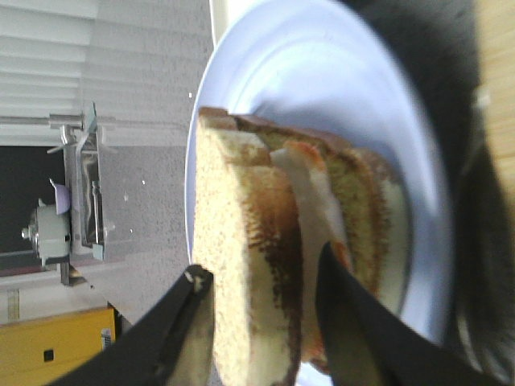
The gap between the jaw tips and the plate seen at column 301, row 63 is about 0.134 m.
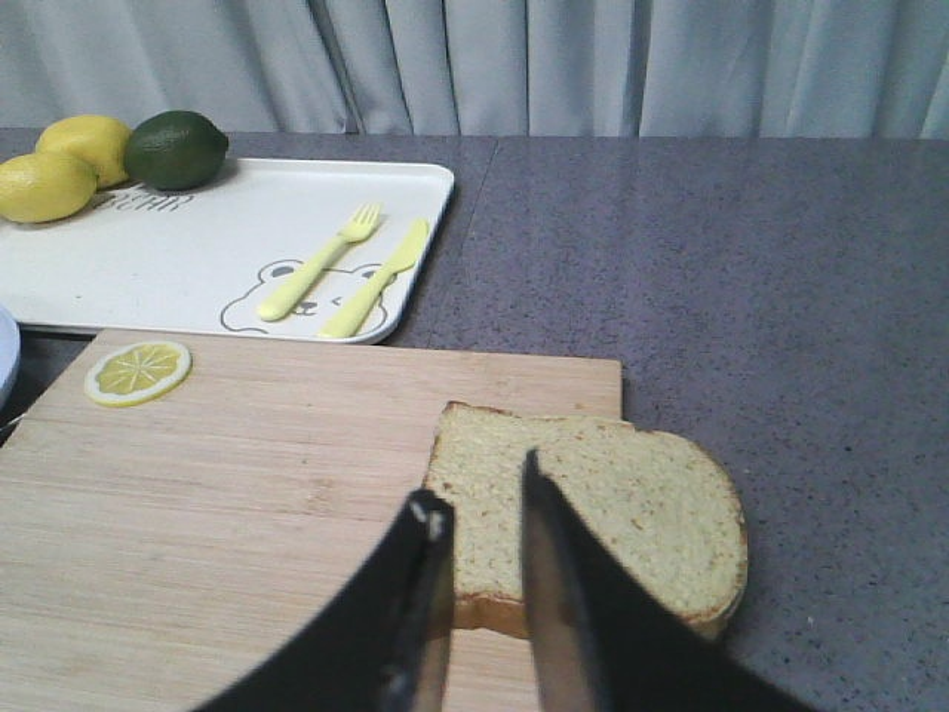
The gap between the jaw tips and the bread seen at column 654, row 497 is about 0.221 m.
